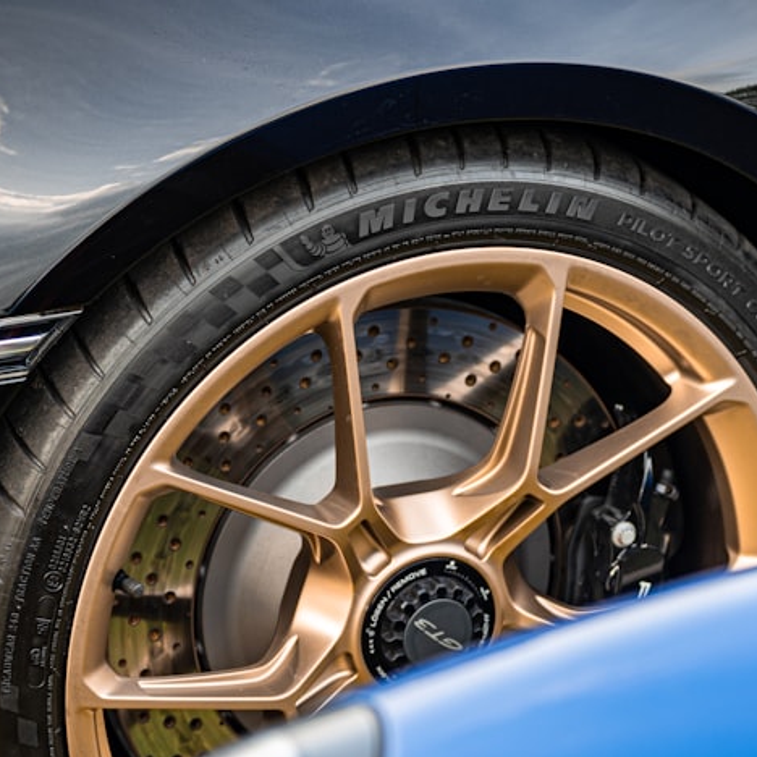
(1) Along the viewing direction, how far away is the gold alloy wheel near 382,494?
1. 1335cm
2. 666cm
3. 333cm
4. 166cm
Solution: 4
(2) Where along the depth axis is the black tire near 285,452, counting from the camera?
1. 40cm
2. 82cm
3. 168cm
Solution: 3
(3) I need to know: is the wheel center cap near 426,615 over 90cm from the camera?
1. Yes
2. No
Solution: 1
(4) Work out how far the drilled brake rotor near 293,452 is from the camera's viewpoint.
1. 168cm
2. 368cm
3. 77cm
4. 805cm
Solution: 1
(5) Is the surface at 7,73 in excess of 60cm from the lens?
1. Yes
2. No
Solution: 1
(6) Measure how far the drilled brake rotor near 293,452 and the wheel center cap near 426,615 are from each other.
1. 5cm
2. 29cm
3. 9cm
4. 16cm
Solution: 4
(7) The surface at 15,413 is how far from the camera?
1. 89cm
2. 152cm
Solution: 2
